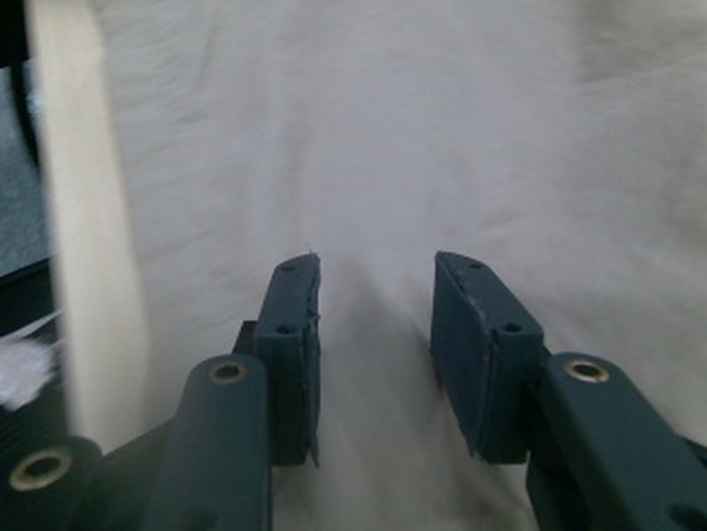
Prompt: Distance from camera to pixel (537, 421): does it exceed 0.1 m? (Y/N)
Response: N

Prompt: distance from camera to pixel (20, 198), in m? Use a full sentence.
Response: The depth of pixel (20, 198) is 1.277 m.

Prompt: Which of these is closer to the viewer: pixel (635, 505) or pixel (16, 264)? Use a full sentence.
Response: Between pixel (635, 505) and pixel (16, 264), the one closer to the camera is pixel (635, 505).

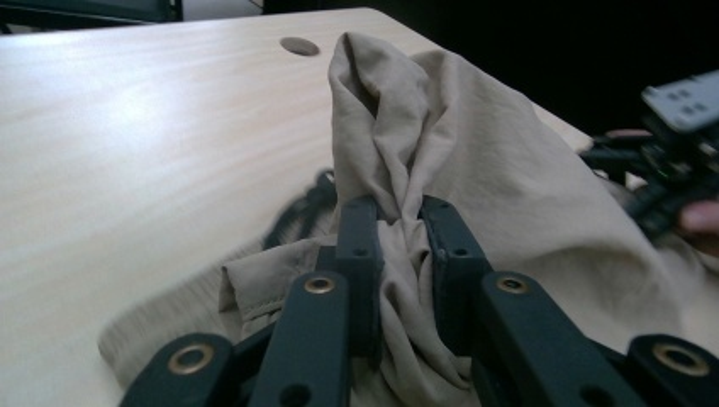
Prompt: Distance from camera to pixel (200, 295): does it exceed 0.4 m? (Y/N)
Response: N

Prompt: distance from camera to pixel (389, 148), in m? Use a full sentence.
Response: The depth of pixel (389, 148) is 0.115 m.

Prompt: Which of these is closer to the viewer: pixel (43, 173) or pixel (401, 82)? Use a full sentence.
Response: Between pixel (43, 173) and pixel (401, 82), the one closer to the camera is pixel (401, 82).

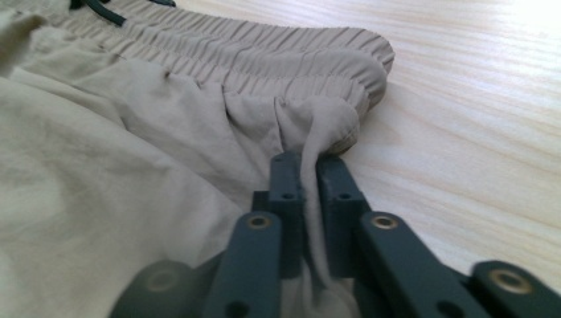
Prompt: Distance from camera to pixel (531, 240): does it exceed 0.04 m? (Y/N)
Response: Y

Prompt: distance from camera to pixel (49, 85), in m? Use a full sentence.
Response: The depth of pixel (49, 85) is 0.150 m.

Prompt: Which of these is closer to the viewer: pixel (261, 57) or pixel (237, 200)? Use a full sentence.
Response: Between pixel (261, 57) and pixel (237, 200), the one closer to the camera is pixel (237, 200).

